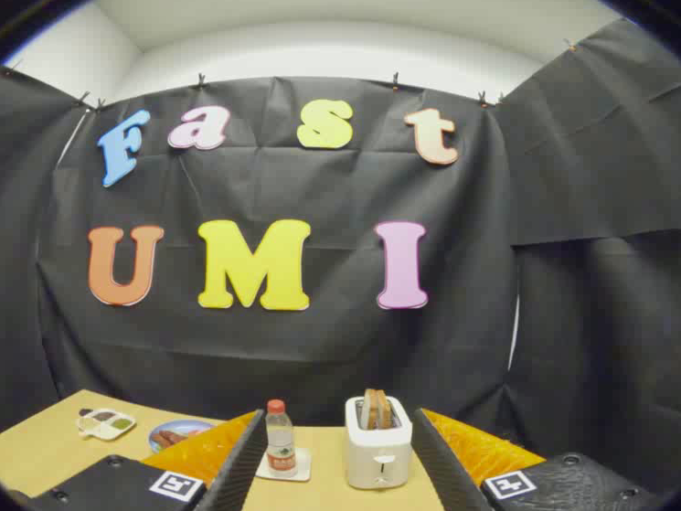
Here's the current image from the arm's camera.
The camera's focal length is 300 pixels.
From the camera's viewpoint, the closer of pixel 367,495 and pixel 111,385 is pixel 367,495.
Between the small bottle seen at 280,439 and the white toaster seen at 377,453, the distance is 183 millimetres.
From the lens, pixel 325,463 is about 501 millimetres away.
